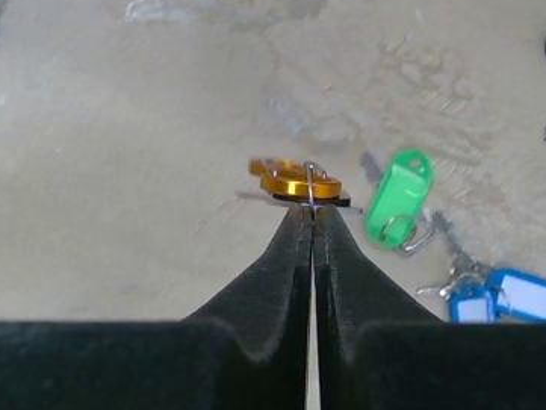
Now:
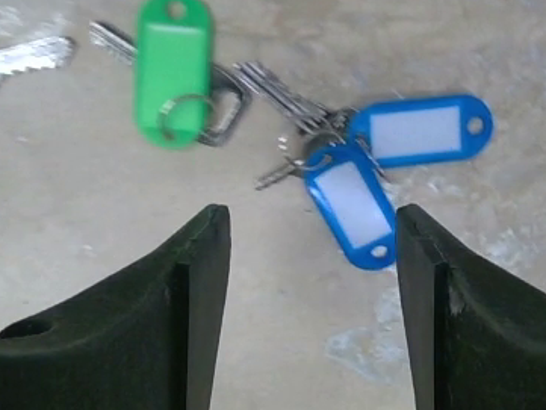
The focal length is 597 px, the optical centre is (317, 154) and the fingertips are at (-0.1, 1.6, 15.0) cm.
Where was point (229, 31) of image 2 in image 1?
[438, 189]
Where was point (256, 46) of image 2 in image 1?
[450, 204]
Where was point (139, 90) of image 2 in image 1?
[376, 201]
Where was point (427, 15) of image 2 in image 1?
out of view
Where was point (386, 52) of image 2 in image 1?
[522, 240]
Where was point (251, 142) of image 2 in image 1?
[424, 263]
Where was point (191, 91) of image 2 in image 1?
[406, 215]
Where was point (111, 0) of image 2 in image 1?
[379, 142]
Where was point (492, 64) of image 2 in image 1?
out of view
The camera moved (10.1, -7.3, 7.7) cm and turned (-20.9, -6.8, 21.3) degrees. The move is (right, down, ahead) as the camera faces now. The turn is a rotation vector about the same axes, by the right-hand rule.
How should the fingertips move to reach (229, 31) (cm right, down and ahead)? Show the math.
Same point in image 1: (438, 189)
Lens distortion: small
Corrected for the turn = (438, 189) rotated by (20.9, 6.8, -21.3) degrees = (485, -99)
Disparity in x = 485 - 229 = 256 px
Pixels from centre = 485 - 317 = 168 px
Depth = (focal length · move right - pixels from centre · move ahead) / disparity = (597 · 10.1 - 168 · 7.7) / 256 = (6029.7 - 1293.6) / 256 = 4736.1 / 256 = 18.5 cm
Right of the camera = (x - centre x) · depth / focal length = (229 - 317) · 18.5 / 597 = -2.7 cm
Down from the camera = (y - centre y) · depth / focal length = (31 - 154) · 18.5 / 597 = -3.8 cm
Offset = (right, down, depth) - fingertips = (-2.7, -3.8, 18.5) - (-0.1, 1.6, 15.0) = (-2.6, -5.4, 3.5) cm
Would the fingertips close on that exact spot? no
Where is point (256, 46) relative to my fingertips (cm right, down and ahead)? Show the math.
Same point in image 1: (450, 204)
Lens distortion: small
Corrected for the turn = (450, 204) rotated by (20.9, 6.8, -21.3) degrees = (503, -88)
Disparity in x = 503 - 256 = 247 px
Pixels from centre = 503 - 317 = 186 px
Depth = (focal length · move right - pixels from centre · move ahead) / disparity = (597 · 10.1 - 186 · 7.7) / 247 = (6029.7 - 1432.2) / 247 = 4597.5 / 247 = 18.6 cm
Right of the camera = (x - centre x) · depth / focal length = (256 - 317) · 18.6 / 597 = -1.9 cm
Down from the camera = (y - centre y) · depth / focal length = (46 - 154) · 18.6 / 597 = -3.4 cm
Offset = (right, down, depth) - fingertips = (-1.9, -3.4, 18.6) - (-0.1, 1.6, 15.0) = (-1.8, -5.0, 3.6) cm
Would the fingertips close on that exact spot? no
